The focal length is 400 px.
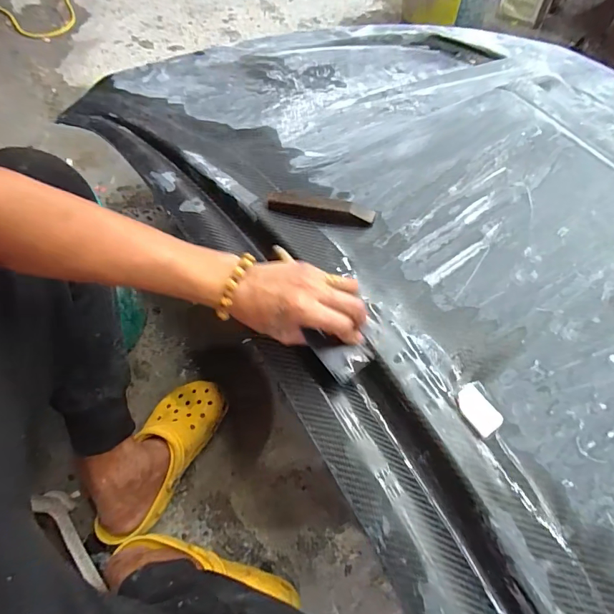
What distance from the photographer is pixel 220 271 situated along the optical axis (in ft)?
1.299

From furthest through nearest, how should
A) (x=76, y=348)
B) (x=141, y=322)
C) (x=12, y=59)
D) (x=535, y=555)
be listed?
(x=12, y=59) > (x=141, y=322) > (x=76, y=348) > (x=535, y=555)

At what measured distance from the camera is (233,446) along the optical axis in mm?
706

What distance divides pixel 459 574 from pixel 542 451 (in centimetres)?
13.3

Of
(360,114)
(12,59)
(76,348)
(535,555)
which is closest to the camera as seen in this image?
(535,555)

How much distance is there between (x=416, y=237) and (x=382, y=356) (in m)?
0.164

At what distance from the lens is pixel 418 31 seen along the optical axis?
78.4 cm

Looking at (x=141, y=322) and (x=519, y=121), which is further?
(x=141, y=322)

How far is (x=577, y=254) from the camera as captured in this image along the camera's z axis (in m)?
0.424

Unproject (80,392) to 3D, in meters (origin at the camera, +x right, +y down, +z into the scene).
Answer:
(-0.272, 0.104, 0.511)

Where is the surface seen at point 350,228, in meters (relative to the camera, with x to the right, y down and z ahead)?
(0.057, -0.100, 0.507)

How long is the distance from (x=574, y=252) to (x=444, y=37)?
594 millimetres

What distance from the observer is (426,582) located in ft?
1.082

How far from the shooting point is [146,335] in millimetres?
814

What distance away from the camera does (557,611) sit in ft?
0.984

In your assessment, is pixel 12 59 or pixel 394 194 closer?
pixel 394 194

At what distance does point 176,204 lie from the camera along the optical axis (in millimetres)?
559

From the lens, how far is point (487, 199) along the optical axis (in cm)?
47.7

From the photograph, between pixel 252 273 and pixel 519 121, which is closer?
pixel 252 273

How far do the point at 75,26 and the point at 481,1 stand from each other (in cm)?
129.9

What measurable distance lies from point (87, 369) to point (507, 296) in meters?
0.500

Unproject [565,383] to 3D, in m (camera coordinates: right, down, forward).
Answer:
(0.259, 0.076, 0.379)

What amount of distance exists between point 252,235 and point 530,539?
1.441 ft
